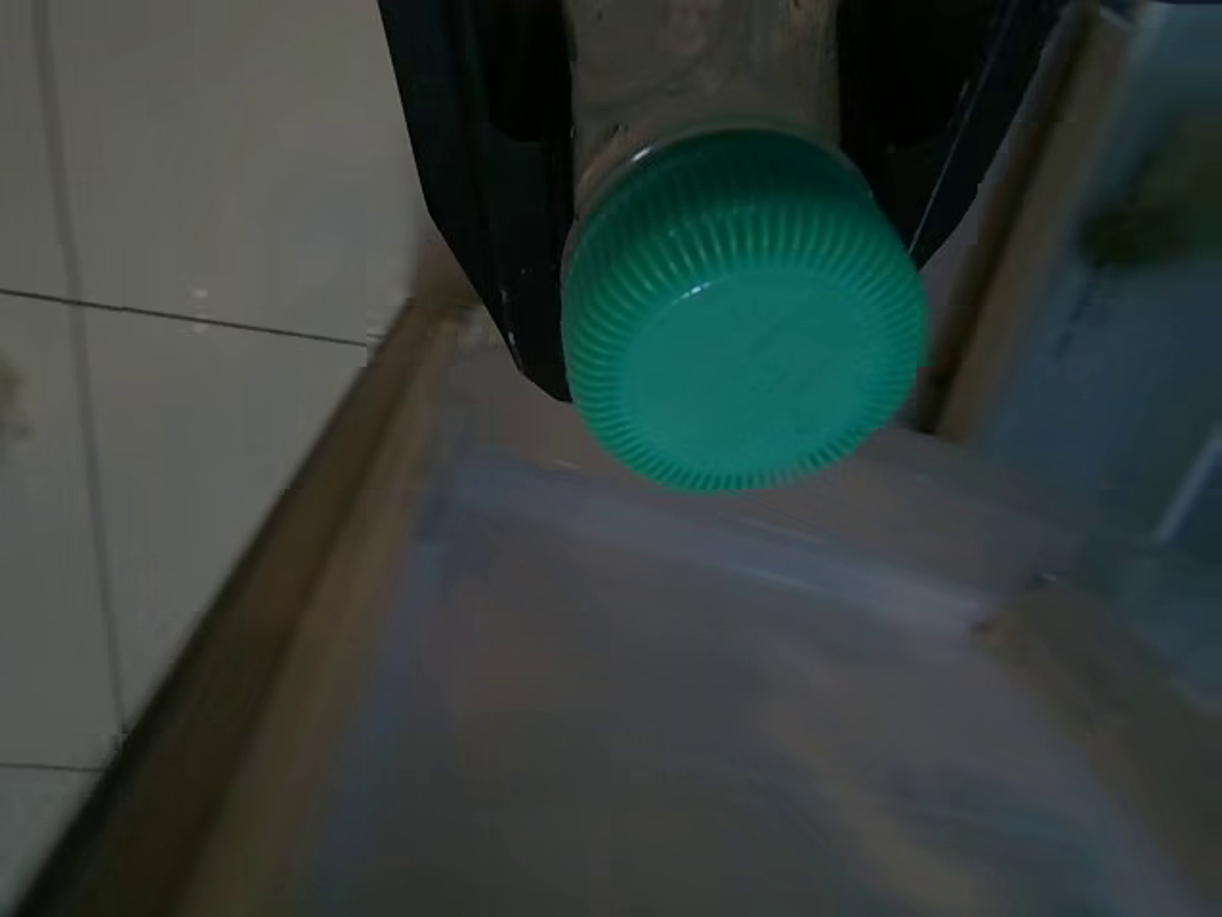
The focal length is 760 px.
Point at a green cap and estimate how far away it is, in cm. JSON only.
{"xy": [745, 323], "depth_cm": 6.3}
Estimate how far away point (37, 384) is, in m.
0.681
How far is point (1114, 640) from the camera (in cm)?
42.8
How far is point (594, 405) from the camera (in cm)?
6.9
